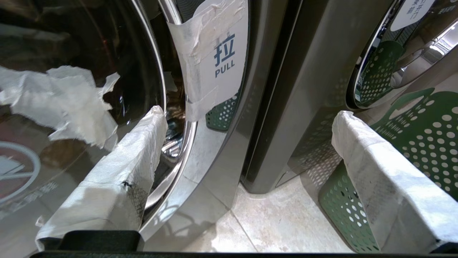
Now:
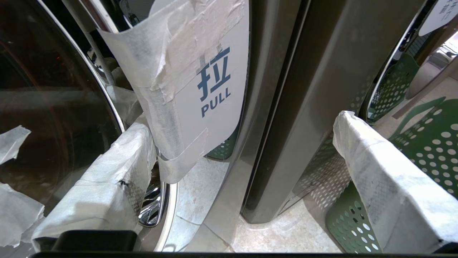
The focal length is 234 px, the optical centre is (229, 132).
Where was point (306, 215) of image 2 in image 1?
[301, 190]
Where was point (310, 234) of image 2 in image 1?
[303, 206]
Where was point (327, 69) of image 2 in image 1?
[312, 56]
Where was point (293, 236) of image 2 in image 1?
[288, 207]
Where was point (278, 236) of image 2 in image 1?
[274, 206]
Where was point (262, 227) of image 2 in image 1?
[260, 197]
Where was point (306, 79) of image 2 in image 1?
[295, 63]
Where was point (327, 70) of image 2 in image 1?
[312, 57]
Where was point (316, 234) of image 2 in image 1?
[309, 207]
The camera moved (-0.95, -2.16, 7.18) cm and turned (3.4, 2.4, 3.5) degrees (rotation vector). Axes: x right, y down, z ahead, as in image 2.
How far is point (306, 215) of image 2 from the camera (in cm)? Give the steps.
Same point in image 1: (301, 190)
Lens distortion: small
With the camera's turn undone = (301, 190) rotated by (-3.4, -2.4, -3.5) degrees = (295, 200)
Disparity in y = 200 − 215 = -15 px
Pixels from centre = 200 − 132 = 68 px
Depth = (focal length × move down − pixels from centre × move ahead) / disparity = (234 × (-2.16) − 68 × 7.18) / (-15) = (-505.44 − 488.24) / (-15) = -993.68 / (-15) = 66.2 cm
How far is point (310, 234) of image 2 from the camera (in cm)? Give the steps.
Same point in image 1: (303, 206)
Lens distortion: small
With the camera's turn undone = (303, 206) rotated by (-3.4, -2.4, -3.5) degrees = (299, 216)
Disparity in y = 216 − 234 = -18 px
Pixels from centre = 216 − 132 = 84 px
Depth = (focal length × move down − pixels from centre × move ahead) / disparity = (234 × (-2.16) − 84 × 7.18) / (-18) = (-505.44 − 603.12) / (-18) = -1108.56 / (-18) = 61.6 cm
